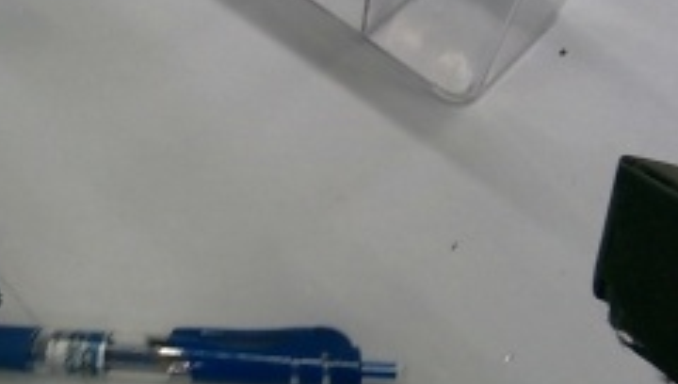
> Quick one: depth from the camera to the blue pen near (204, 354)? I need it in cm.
about 15.8 centimeters
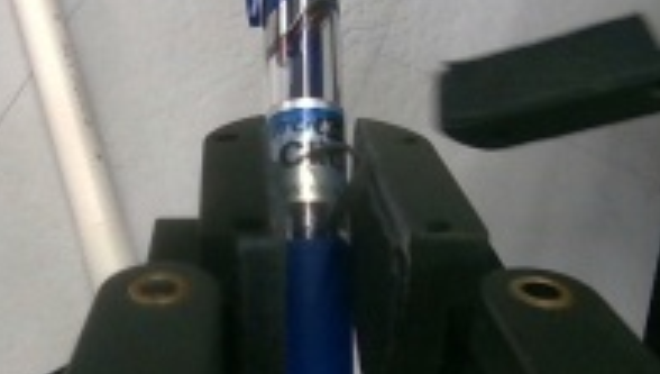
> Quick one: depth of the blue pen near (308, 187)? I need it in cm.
about 9.4 centimeters
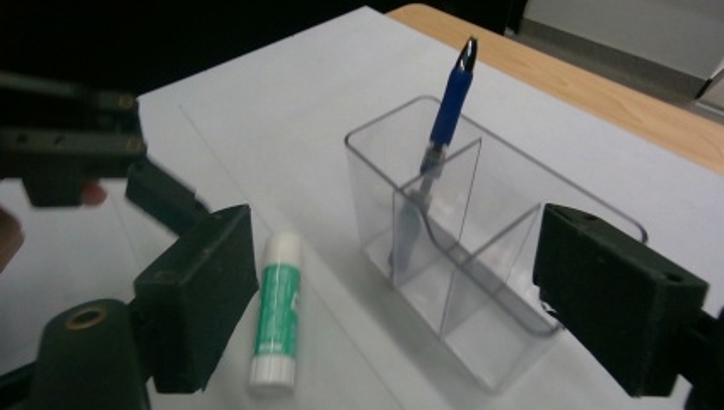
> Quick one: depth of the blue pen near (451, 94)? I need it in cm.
about 18.9 centimeters
